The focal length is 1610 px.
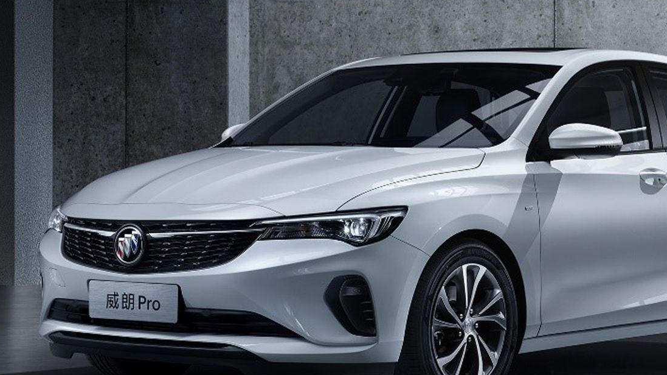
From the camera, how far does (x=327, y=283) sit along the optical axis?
6333 mm

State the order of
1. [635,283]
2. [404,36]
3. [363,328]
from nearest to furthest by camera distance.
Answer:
[363,328]
[635,283]
[404,36]

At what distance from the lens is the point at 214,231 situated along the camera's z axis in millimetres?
6396

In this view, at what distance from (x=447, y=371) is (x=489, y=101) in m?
1.38

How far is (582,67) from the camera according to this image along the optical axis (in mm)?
7738

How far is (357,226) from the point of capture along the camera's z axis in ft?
21.0

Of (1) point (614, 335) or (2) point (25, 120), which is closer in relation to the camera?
(1) point (614, 335)

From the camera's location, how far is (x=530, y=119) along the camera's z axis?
7295mm

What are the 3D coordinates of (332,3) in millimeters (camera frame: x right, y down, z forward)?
(-11, -1739, 15273)

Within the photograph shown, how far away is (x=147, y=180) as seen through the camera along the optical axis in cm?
702

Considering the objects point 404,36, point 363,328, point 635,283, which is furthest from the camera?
point 404,36

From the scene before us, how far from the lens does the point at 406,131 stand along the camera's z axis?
7.49 metres

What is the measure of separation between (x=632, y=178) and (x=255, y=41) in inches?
329

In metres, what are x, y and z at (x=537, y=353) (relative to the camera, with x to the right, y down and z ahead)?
(1.17, 0.96, 9.19)

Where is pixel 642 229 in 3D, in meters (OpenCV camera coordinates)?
(1.47, 0.20, 7.57)

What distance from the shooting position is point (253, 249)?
20.8 ft

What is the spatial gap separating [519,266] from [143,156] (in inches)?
344

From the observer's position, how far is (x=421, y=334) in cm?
655

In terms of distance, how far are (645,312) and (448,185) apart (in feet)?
4.96

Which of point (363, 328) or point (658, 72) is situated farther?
point (658, 72)

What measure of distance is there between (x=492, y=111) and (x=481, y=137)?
24 cm

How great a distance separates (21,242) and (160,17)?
2.46 metres

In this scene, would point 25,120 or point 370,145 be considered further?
point 25,120
